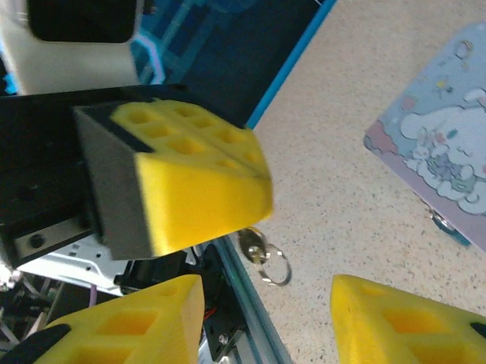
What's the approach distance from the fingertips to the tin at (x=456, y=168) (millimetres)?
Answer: About 120 mm, forward only.
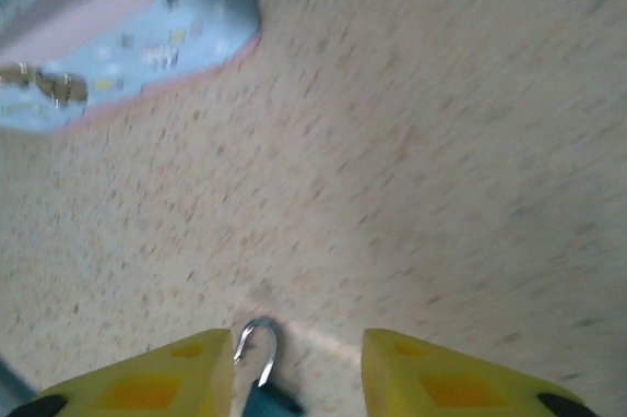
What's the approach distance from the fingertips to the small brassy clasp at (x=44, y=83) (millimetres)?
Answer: About 119 mm, forward only.
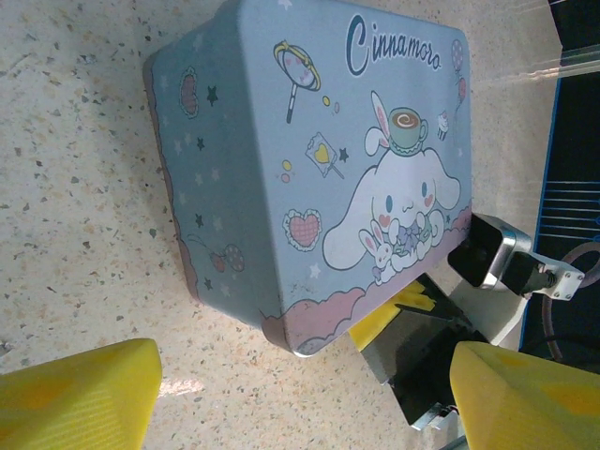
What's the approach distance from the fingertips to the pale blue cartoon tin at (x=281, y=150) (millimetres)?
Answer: About 52 mm, forward only.
